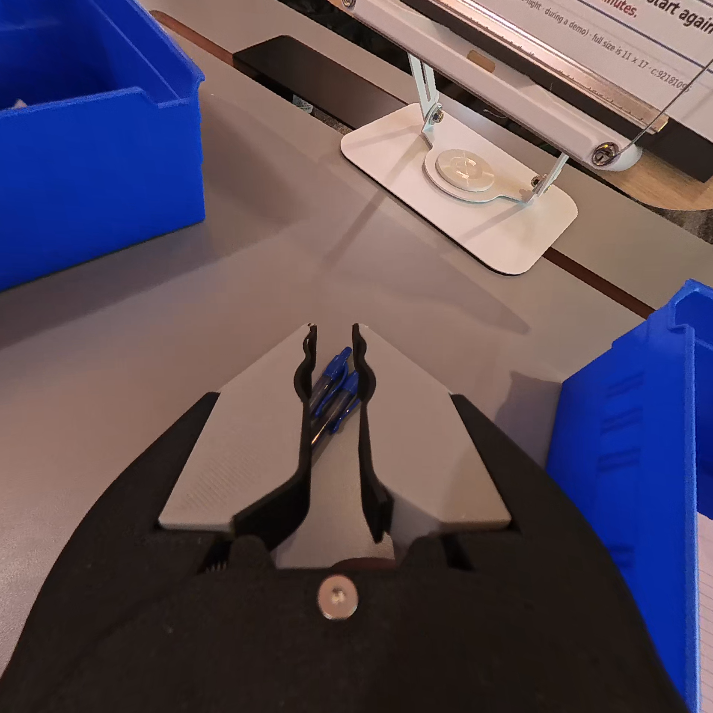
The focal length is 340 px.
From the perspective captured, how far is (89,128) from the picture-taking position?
0.562ft

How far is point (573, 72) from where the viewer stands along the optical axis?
199mm

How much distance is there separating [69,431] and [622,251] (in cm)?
49.1

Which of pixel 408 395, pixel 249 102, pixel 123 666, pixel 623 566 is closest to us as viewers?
pixel 123 666

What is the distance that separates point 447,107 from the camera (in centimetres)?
43.6

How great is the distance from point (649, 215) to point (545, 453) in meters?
0.350

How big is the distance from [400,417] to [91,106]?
0.685ft

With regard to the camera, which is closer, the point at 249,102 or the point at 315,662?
the point at 315,662

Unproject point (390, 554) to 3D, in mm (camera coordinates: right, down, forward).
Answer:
(18, 110, 192)

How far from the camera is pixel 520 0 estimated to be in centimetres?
19.7

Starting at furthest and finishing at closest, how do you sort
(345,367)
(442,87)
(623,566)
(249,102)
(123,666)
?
(442,87), (249,102), (345,367), (623,566), (123,666)

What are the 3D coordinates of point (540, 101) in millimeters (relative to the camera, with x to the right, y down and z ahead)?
(102, -143, 202)

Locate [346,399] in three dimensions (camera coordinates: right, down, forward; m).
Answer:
(-0.008, 0.028, 0.222)

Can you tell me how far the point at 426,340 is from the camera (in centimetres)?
26.5

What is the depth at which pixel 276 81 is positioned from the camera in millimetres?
386

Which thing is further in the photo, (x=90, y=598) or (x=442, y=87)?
(x=442, y=87)

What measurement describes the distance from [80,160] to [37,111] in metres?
0.037

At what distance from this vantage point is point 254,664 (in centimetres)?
4.2

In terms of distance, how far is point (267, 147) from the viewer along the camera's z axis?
330mm

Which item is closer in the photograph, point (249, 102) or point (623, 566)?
point (623, 566)

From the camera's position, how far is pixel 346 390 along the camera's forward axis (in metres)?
0.224

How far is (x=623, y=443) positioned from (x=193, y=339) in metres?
0.250

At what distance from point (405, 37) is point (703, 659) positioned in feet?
1.319
